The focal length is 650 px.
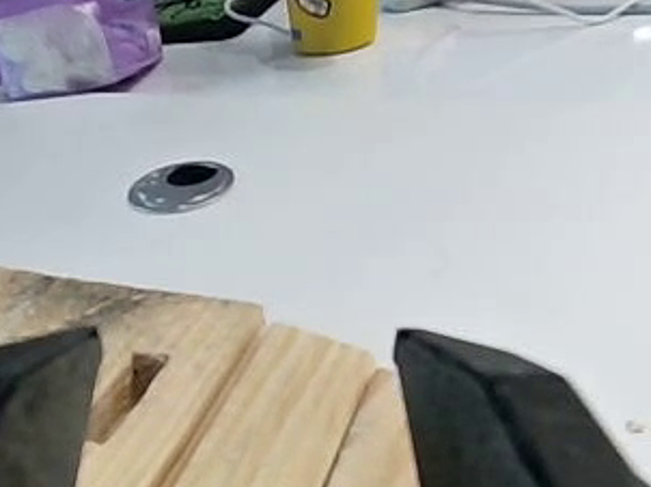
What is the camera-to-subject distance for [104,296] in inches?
8.72

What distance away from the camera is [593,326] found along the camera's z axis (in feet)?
0.75

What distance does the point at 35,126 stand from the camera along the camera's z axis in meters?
0.46

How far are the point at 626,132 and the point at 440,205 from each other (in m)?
0.11

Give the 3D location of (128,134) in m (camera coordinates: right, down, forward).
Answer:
(-0.129, -0.071, 0.424)

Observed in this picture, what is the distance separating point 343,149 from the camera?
0.37 m

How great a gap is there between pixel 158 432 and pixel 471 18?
49.9 cm

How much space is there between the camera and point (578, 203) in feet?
0.98

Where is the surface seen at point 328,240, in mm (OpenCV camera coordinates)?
(1, -1, 290)

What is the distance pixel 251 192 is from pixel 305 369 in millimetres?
166

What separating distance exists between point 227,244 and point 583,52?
296 mm

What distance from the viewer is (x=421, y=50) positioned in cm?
51.9

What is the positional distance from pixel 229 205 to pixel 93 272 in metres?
0.08

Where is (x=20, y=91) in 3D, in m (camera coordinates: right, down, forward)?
(-0.241, -0.121, 0.508)

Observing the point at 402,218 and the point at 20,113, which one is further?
the point at 20,113

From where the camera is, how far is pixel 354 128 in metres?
0.40

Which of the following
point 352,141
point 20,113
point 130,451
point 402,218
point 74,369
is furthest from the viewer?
point 20,113

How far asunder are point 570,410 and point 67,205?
319 millimetres

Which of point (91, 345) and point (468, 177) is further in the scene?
point (468, 177)

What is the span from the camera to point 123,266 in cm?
28.5

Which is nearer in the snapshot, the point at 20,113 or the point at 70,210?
the point at 70,210

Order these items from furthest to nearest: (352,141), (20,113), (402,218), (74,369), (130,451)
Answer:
(20,113) → (352,141) → (402,218) → (130,451) → (74,369)

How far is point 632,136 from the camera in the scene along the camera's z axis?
0.35 m
